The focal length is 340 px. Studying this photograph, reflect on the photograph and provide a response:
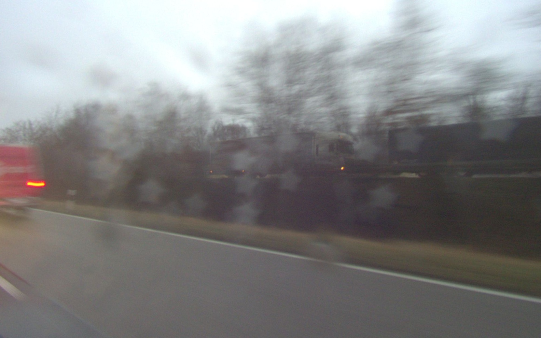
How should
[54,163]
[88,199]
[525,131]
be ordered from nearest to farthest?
[525,131] → [54,163] → [88,199]

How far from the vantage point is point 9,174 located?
10.4 metres

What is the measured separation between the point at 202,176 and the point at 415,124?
9225 mm

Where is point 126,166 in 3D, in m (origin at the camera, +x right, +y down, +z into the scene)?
(-8.92, -0.17, 21.04)

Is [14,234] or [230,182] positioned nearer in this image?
[14,234]

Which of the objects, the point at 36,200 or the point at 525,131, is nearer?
the point at 525,131

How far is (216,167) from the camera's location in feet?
47.9

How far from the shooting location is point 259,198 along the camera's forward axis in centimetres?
1307

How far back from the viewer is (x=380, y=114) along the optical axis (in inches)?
461

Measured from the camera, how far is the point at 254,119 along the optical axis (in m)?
19.1

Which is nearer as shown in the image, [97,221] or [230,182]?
[97,221]

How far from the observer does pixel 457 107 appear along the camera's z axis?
9.79 m

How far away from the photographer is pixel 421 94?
11169 millimetres

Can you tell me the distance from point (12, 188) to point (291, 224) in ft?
31.3

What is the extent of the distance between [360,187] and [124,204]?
1319 centimetres

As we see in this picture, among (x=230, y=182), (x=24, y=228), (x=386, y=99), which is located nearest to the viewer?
(x=24, y=228)

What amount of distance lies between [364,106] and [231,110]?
7.69 metres

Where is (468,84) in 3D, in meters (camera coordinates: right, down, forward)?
(5.35, -2.23, 9.32)

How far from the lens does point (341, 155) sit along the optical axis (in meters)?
13.9

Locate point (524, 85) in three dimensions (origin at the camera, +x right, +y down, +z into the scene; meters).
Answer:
(8.59, -2.76, 11.68)

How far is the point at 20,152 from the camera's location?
10.6m

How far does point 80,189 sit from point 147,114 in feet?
22.4

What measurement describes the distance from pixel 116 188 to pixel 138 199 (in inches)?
79.6
